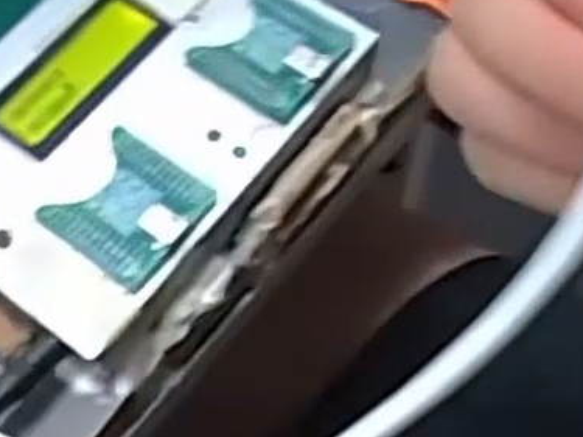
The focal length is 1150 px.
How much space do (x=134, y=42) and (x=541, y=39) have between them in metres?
0.20

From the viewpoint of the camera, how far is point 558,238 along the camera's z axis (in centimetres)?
21.3

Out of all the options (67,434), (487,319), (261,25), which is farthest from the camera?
(261,25)

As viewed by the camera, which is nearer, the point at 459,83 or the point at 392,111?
the point at 459,83

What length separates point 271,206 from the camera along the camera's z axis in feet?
1.18

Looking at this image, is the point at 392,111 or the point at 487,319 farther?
the point at 392,111

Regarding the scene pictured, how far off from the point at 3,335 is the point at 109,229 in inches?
1.85

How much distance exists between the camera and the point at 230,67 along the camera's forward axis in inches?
14.39

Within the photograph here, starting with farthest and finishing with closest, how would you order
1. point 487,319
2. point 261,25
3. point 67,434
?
point 261,25 → point 67,434 → point 487,319

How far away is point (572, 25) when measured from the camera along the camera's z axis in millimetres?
203

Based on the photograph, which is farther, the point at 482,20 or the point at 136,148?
the point at 136,148

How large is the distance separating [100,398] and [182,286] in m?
0.04

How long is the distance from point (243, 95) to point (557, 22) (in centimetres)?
17.3

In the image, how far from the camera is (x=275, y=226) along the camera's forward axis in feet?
1.19

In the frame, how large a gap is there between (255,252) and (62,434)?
8.2 centimetres

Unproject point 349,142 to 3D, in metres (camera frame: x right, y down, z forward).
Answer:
(0.019, -0.025, 0.379)

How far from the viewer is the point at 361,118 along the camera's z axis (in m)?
0.39

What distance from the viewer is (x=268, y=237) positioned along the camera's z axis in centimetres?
36.4

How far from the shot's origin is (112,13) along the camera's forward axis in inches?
14.71

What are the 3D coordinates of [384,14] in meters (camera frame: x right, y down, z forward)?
(0.033, -0.073, 0.411)

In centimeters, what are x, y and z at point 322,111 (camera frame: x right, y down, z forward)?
(1.0, -3.4, 36.5)

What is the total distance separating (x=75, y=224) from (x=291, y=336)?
193mm

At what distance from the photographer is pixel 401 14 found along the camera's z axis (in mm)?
411
